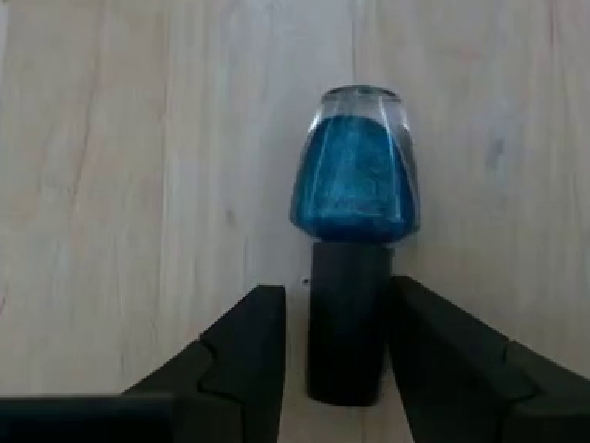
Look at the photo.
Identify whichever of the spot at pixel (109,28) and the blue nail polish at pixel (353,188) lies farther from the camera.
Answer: the spot at pixel (109,28)
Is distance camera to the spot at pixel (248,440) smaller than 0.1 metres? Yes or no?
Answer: yes
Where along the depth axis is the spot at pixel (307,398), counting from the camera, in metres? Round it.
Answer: 0.11 metres
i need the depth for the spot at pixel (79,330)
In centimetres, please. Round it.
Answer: 12 centimetres
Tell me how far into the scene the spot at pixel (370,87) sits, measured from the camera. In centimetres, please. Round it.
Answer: 11 centimetres
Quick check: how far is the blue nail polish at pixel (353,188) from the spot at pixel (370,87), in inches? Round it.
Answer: 1 inch
